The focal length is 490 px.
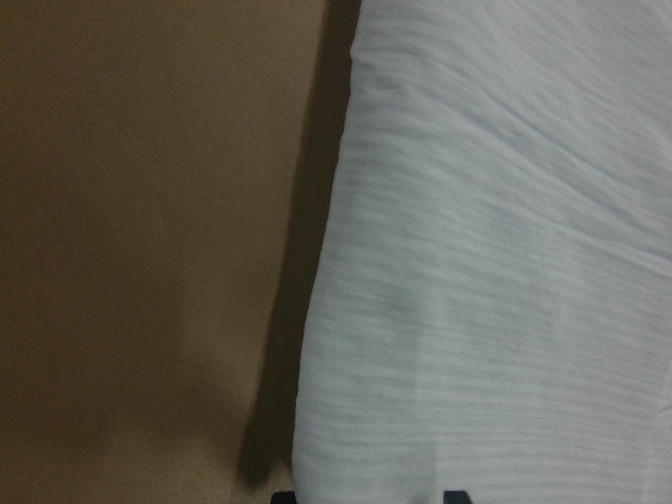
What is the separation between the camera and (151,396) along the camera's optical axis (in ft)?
0.462

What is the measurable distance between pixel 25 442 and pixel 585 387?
0.197 metres

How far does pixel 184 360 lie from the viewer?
14.3cm

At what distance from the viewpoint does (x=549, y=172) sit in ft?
0.580

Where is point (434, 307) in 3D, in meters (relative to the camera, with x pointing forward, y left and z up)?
(0.154, -0.031, -0.016)

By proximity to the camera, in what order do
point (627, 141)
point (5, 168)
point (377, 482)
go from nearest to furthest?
point (5, 168)
point (377, 482)
point (627, 141)

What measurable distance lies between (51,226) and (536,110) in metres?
0.157

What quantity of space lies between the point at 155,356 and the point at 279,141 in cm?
7.3

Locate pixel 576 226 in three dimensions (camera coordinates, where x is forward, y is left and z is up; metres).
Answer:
(0.187, -0.092, 0.011)

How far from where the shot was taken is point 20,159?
0.125 meters

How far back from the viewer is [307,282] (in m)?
0.156

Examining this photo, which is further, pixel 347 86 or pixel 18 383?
pixel 347 86

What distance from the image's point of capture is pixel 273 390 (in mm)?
154

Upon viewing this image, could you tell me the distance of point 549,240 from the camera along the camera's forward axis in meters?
0.179

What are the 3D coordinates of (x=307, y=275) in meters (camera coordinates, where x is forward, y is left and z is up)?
(0.156, 0.009, -0.007)

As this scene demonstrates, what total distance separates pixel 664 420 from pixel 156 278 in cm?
22.5

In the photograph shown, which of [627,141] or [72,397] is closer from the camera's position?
[72,397]

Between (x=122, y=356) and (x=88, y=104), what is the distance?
0.228ft

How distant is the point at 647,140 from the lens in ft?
0.661

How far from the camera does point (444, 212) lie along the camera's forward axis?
148mm

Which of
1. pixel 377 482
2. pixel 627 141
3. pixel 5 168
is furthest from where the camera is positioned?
pixel 627 141
